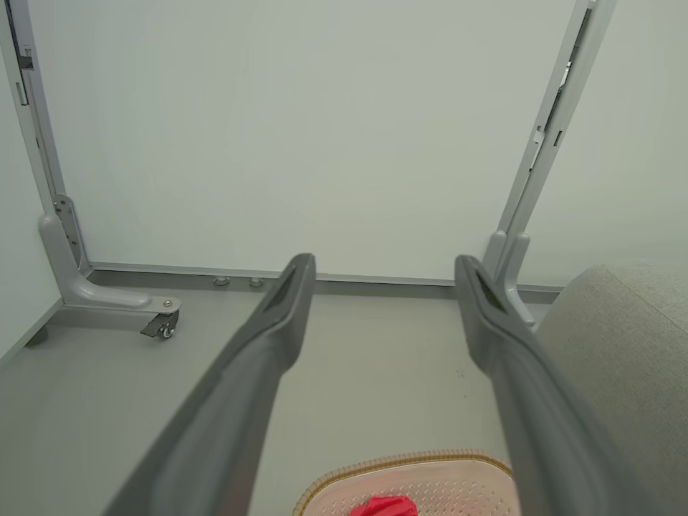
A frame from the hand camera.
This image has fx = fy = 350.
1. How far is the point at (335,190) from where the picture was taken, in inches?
Its depth is about 30.1 inches.
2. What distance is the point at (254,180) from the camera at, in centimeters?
The depth is 74.1 centimeters.
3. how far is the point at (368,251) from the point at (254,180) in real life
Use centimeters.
Best guess: 30.8 centimeters.
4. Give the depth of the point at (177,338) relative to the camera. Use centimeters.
76.5 centimeters.
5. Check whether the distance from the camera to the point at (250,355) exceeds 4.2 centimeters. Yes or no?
yes
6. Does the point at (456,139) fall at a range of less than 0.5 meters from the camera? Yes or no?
no
